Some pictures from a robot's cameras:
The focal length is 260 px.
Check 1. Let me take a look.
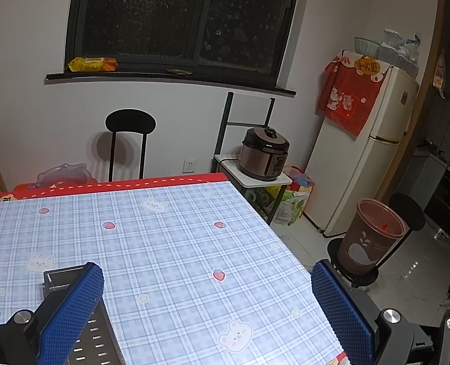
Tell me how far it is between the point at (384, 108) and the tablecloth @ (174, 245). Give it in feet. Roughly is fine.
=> 5 ft
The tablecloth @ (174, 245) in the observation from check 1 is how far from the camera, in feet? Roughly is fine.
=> 2 ft
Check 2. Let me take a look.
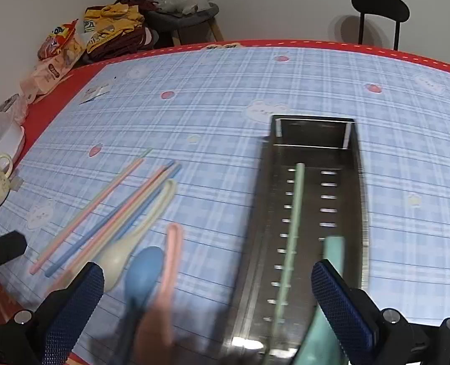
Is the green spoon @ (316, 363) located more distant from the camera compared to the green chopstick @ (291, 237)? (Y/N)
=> N
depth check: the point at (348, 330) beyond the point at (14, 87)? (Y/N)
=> N
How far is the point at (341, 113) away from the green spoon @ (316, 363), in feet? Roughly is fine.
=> 1 ft
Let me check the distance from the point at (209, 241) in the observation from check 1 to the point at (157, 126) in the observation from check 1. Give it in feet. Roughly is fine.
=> 3 ft
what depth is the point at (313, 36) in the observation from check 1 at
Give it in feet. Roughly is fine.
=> 5 ft
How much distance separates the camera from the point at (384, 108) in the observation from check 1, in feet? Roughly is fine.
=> 4 ft
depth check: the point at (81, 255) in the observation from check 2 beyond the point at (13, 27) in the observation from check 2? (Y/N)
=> N
